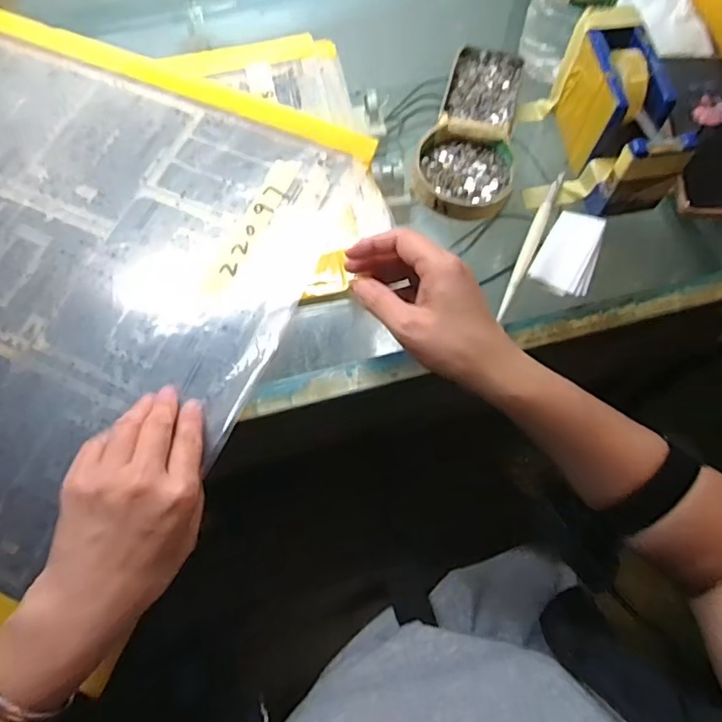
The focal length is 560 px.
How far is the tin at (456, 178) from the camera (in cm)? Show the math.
Edges: (412, 172), (512, 172)
True span across the line of sight ~ 8.1 cm
Span in pixels = 512 - 412 = 100 px
Depth = focal length * true span / span in pixels = 560 * 8.1 / 100 = 45.4 cm
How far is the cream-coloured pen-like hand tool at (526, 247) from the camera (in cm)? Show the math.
Edges: (560, 173), (499, 322)
True span across the line of sight ~ 12.5 cm
Span in pixels = sqrt((560 - 499)**2 + (322 - 173)**2) = 161 px
Depth = focal length * true span / span in pixels = 560 * 12.5 / 161 = 43.5 cm
